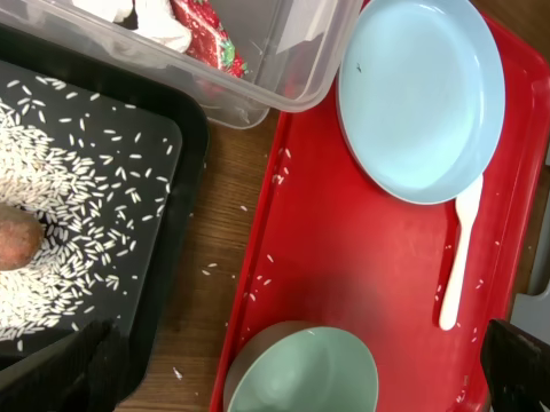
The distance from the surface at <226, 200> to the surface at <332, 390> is 18.0 centimeters.
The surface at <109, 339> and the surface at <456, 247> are 33.7 centimeters apart.
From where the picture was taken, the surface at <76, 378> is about 8.0 centimeters away.
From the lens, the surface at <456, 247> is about 34.9 centimeters away.
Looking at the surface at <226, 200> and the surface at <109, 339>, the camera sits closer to the surface at <109, 339>.
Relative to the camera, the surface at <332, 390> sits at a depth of 30.3 centimeters.
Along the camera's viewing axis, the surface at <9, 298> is 22.5 centimeters out.
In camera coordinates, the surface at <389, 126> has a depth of 31.2 centimeters.
